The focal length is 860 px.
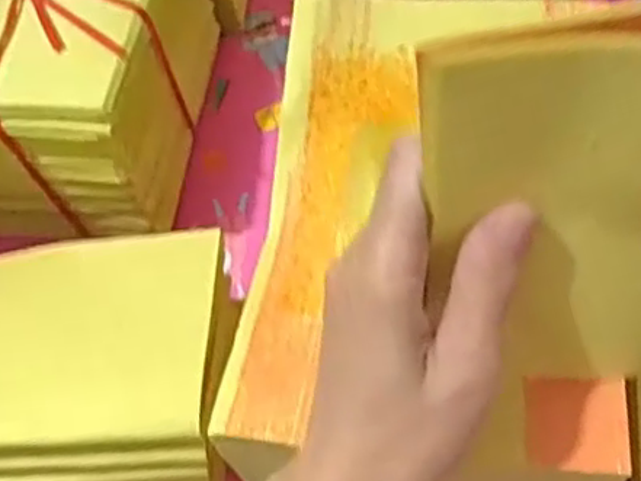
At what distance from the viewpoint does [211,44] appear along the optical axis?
595mm

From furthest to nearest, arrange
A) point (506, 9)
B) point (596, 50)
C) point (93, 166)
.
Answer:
1. point (93, 166)
2. point (506, 9)
3. point (596, 50)

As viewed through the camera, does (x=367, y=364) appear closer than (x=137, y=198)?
Yes

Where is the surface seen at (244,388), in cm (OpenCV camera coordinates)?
(-3.0, 5.9, 35.0)

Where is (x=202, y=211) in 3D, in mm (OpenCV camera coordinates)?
(-74, -19, 562)

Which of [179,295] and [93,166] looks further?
[93,166]

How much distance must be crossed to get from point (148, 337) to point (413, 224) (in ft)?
0.693

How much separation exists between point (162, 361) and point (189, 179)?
0.558ft

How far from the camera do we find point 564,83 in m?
0.228

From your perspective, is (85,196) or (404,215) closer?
(404,215)

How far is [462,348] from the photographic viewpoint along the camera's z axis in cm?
26.7

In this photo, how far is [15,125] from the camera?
0.459 metres

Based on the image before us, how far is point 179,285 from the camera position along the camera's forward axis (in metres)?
0.440

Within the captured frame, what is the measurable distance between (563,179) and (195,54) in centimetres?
36.9

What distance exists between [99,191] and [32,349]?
0.373 ft

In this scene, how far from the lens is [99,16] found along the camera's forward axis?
466 millimetres

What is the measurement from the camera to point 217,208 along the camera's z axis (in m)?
0.564

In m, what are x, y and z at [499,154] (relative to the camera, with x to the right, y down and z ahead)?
(0.052, -0.025, 0.249)

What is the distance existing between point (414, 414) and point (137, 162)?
28.2 cm

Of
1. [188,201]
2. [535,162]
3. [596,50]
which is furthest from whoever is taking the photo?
[188,201]

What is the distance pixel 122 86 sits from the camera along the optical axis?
0.460 m

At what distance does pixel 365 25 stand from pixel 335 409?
22.4 centimetres

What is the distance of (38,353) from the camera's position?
0.423 meters
